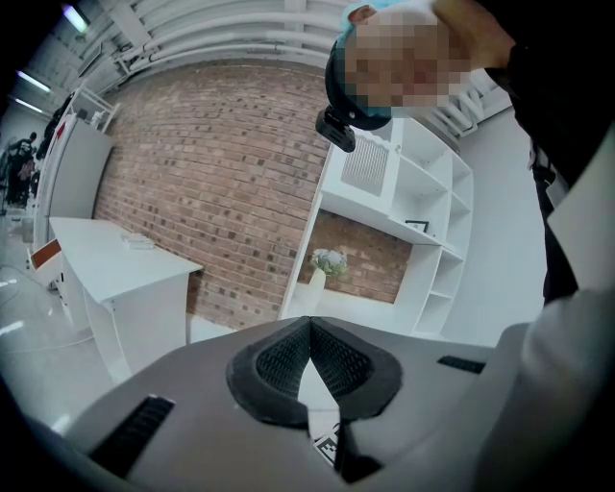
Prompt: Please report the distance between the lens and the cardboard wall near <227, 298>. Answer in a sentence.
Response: I don't see a cardboard wall.

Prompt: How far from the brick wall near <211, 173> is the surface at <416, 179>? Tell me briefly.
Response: About 47.8 inches.

